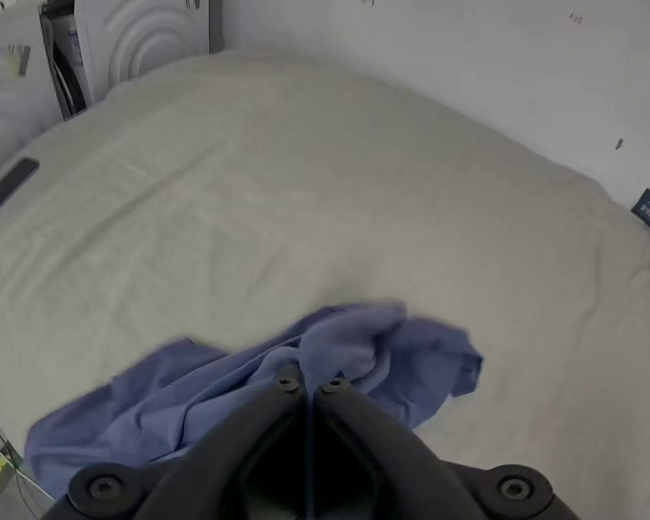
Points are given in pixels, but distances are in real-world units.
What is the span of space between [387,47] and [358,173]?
0.666 metres

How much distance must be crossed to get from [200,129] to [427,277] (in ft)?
1.569

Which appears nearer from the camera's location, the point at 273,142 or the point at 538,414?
the point at 538,414

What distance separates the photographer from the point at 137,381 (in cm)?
23.9

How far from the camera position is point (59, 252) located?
0.305m

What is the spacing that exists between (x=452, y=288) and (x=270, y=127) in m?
0.438

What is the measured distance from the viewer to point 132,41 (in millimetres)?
621

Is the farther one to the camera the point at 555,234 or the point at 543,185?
the point at 543,185

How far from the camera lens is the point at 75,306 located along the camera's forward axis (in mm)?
273

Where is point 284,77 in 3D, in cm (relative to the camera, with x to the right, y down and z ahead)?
(-10.8, -50.7, 72.5)

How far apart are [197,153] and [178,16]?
0.753m

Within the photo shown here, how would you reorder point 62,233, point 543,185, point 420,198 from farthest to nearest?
1. point 543,185
2. point 420,198
3. point 62,233

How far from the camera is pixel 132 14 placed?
0.558 meters

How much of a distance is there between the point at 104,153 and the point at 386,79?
35.18 inches

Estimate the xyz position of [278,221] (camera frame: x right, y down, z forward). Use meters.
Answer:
(-0.062, -0.052, 0.397)

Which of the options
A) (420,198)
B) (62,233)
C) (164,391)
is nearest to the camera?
(164,391)

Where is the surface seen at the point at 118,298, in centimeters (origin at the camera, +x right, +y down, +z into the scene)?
(-23.9, 4.9, 29.4)

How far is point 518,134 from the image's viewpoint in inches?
32.19

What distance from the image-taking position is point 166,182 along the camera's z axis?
0.409 metres

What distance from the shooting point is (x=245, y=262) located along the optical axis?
0.353 metres

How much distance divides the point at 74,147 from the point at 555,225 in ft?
3.354

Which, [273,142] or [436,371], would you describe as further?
[273,142]

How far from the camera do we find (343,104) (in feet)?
2.177
